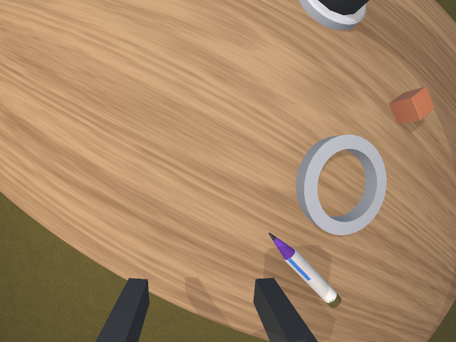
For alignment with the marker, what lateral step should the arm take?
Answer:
Right by 11.7 centimetres.
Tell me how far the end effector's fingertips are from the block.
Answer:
28.1 centimetres.
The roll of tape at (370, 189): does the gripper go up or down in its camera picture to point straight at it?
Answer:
Up.
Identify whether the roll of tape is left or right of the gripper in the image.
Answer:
Right.
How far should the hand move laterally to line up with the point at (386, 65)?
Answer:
Right by 23.6 centimetres.
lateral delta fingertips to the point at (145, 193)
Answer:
Left by 5.4 centimetres.
